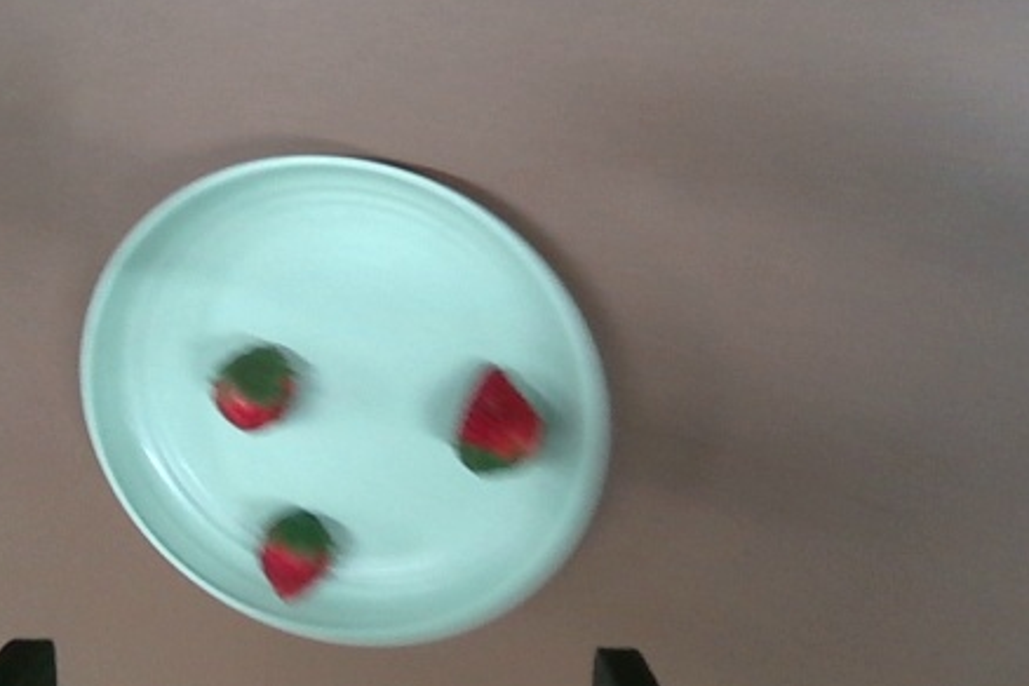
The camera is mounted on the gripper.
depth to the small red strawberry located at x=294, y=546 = 37 cm
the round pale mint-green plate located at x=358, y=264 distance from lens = 34 cm
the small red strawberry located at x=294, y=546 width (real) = 3 cm
